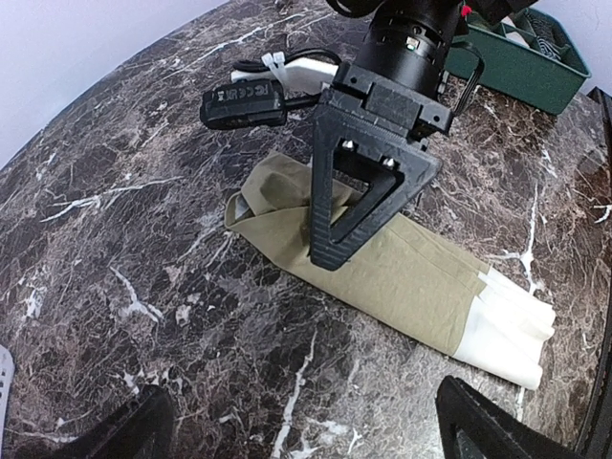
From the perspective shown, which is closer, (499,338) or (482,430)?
(482,430)

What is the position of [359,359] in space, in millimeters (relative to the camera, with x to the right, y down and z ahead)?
(42, 88, 211)

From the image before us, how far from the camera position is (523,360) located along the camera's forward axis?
19.6cm

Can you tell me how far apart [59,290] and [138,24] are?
0.445 metres

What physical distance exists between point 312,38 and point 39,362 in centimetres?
51.1

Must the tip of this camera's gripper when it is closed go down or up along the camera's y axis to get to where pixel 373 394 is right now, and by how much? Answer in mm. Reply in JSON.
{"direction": "down", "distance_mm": 56}

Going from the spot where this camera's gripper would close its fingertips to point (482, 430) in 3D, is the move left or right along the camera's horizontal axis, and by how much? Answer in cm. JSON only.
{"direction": "right", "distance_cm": 4.4}

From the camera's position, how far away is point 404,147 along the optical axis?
146mm

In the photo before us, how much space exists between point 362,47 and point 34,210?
362 mm

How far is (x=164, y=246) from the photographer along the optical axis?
10.18 inches

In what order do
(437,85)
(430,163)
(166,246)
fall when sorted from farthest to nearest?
1. (166,246)
2. (437,85)
3. (430,163)

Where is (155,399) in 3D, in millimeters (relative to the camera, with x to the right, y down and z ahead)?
(-42, 50, 83)

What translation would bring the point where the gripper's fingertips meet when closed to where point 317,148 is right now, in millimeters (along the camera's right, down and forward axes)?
(7, -94, 65)

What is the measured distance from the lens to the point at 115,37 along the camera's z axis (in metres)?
0.409

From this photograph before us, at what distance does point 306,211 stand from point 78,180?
256mm

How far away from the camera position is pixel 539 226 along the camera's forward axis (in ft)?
0.849

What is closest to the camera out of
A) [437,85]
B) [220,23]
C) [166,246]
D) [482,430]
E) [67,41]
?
[482,430]

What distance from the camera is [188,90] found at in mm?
367

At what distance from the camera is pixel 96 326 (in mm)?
223

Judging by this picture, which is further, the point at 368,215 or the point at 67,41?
the point at 67,41

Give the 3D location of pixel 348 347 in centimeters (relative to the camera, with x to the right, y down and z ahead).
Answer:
(3.5, 8.1, 21.6)

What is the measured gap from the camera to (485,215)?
266 mm

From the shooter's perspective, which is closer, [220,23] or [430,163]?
[430,163]

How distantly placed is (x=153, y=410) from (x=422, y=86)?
0.652 ft

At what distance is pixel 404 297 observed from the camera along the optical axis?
221 mm

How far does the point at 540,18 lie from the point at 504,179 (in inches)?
15.57

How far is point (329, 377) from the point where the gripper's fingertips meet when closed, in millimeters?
123
